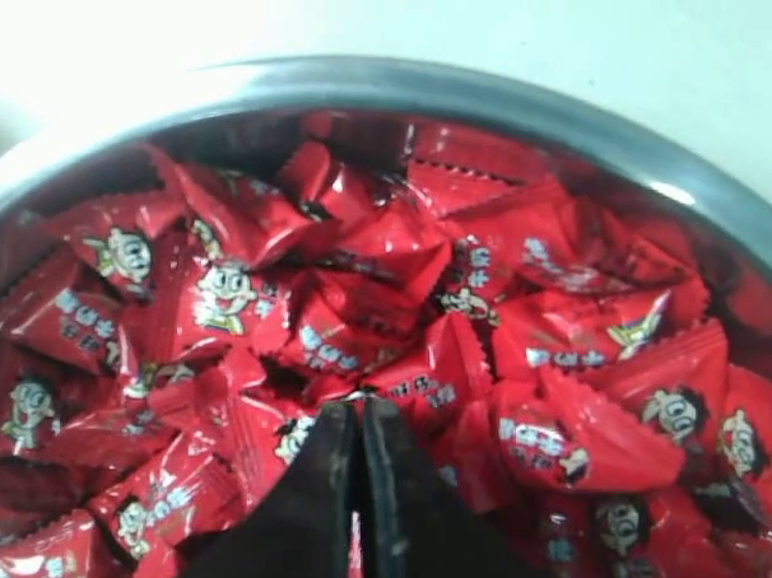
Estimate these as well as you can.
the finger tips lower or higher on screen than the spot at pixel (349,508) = higher
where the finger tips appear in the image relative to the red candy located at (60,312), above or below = below
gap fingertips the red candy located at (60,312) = 7.2 centimetres
